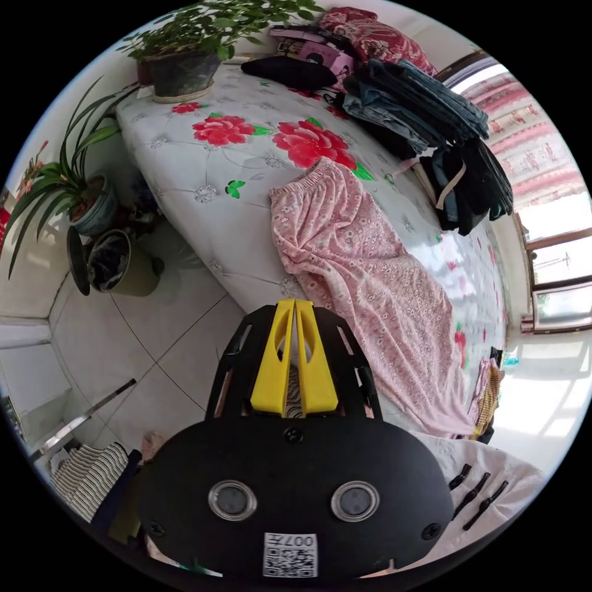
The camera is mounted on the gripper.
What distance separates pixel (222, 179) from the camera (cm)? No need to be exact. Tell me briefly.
The camera sees pixel (222, 179) at a depth of 24 cm.

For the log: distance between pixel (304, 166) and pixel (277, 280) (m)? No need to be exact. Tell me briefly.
The direct distance between pixel (304, 166) and pixel (277, 280) works out to 0.26 m.

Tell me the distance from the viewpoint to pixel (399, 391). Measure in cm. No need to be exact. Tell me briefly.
Pixel (399, 391) is at a depth of 32 cm.

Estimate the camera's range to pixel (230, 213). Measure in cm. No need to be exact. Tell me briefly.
The distance from the camera to pixel (230, 213) is 24 cm.

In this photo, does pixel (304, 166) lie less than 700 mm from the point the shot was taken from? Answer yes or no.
Yes

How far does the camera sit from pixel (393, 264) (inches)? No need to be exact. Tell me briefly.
Pixel (393, 264) lies at roughly 13 in from the camera.

